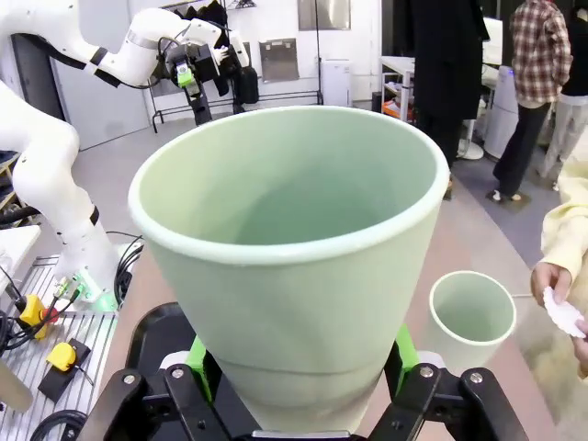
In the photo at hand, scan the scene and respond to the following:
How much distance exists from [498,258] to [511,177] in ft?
2.328

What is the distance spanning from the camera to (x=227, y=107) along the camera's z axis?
149.30 inches

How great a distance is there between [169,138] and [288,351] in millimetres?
3860

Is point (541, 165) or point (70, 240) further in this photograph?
point (541, 165)

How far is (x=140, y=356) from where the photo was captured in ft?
1.365

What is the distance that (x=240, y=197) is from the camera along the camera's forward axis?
12.4 centimetres

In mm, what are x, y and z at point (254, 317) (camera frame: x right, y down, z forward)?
(-9, 18, 69)

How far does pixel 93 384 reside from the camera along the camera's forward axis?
51.5cm

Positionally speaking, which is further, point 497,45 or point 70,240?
point 497,45

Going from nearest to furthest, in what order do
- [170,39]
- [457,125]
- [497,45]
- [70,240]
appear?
[170,39] < [70,240] < [457,125] < [497,45]

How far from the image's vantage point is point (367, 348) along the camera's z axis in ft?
0.273

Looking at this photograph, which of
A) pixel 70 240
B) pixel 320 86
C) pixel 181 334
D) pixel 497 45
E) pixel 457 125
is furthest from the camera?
pixel 320 86

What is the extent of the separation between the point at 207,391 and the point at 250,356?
0.124 ft

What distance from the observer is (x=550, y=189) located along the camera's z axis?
2.207 metres

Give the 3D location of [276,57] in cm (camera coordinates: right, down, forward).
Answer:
(-23.1, -201.8, 349.7)

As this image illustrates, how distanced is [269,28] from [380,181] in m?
3.896

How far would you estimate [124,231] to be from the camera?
217.7 centimetres

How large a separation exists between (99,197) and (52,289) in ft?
7.288

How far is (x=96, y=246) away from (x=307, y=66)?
3.618m

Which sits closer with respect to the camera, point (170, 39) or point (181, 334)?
point (181, 334)

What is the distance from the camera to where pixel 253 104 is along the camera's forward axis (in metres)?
3.612

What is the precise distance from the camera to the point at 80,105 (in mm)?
3306

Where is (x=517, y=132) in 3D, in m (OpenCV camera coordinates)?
(1.475, -0.656, 1.799)
